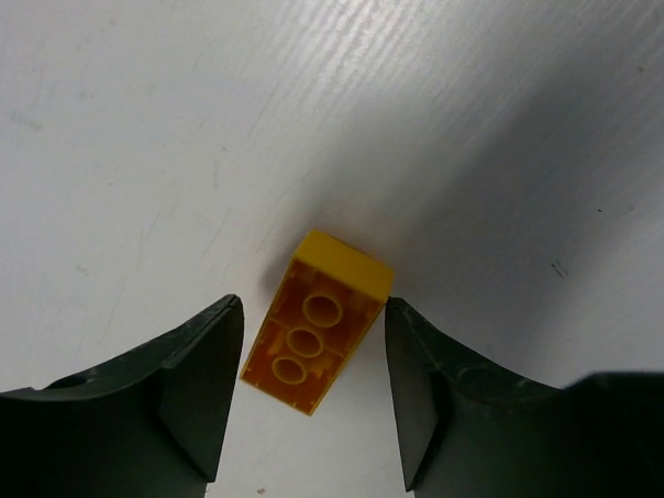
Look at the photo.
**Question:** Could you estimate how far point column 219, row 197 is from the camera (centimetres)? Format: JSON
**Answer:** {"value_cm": 15.5}

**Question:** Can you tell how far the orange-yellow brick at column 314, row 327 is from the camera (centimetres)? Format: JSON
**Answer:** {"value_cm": 14.2}

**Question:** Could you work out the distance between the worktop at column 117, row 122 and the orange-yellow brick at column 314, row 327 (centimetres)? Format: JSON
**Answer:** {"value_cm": 10.0}

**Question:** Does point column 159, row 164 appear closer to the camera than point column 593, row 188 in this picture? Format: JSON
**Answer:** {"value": false}

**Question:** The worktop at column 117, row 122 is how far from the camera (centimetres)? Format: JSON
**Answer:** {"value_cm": 15.2}

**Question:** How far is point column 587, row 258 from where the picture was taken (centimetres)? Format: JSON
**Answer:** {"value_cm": 13.0}

